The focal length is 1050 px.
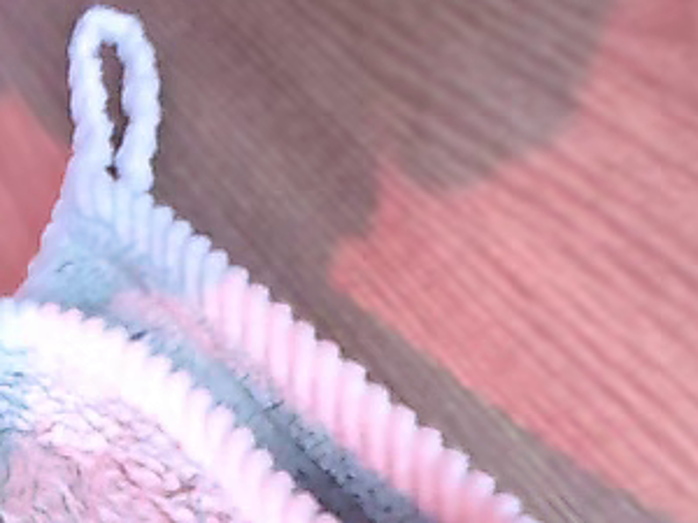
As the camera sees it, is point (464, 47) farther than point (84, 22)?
No

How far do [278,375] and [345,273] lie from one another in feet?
0.089

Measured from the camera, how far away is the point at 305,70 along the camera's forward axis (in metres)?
0.201

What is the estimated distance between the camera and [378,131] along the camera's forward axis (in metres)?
0.191

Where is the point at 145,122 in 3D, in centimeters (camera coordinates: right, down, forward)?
(-4.0, -2.7, 21.3)

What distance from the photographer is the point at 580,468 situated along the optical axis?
160 millimetres

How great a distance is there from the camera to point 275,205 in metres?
0.199

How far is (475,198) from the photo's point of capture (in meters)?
0.178

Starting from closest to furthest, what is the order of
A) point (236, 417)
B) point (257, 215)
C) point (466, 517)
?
point (466, 517) → point (236, 417) → point (257, 215)

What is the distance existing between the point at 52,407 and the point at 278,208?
5.5 cm

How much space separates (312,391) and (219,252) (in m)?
0.036

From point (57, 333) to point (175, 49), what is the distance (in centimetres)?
6.7

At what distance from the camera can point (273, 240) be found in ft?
0.650

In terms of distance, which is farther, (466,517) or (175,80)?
(175,80)

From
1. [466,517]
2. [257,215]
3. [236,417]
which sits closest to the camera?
[466,517]

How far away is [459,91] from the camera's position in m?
0.184

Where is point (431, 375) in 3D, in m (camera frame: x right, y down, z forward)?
(0.014, 0.019, 0.176)

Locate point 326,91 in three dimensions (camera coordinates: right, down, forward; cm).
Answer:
(-0.4, -3.1, 19.8)

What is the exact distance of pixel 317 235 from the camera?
7.60 inches

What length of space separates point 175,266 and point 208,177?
0.084 feet

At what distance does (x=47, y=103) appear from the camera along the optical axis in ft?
0.769

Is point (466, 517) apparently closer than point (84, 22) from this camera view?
Yes
